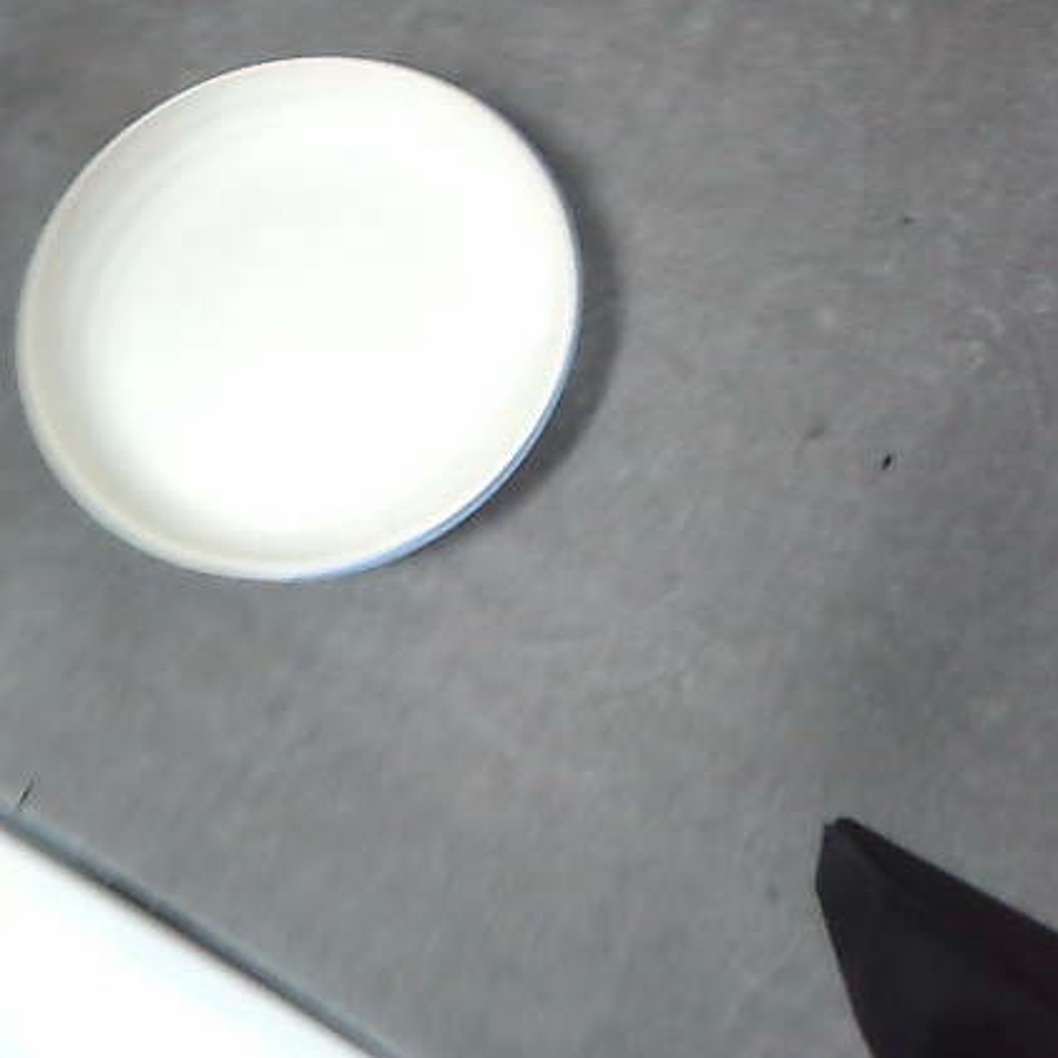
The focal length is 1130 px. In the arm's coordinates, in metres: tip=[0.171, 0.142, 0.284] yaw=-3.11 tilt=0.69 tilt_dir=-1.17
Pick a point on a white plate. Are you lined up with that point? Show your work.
White plate: pixel (300, 302)
Where the gripper would land if lowered vertically: (629, 885)
Offset right in the image ~ -0.111 m
Offset up in the image ~ 0.214 m
Image right, in the arm's axes = (cos(yaw), sin(yaw)) = (cos(-3.11), sin(-3.11)) = (-1.000, -0.032)
Image up, in the arm's axes = (-sin(yaw), cos(yaw)) = (0.032, -1.000)
Move = offset right * image right + offset up * image up = -0.111 * (-1.000, -0.032) + 0.214 * (0.032, -1.000) = (0.118, -0.210) m
Goal = tip + move = (0.171, 0.142) + (0.118, -0.210) = (0.289, -0.068) m
Distance to move = sqrt(0.118**2 + (-0.210)**2) = 0.241 m
Lined up (within 0.02 m)? 0.241 >= 0.02, so no
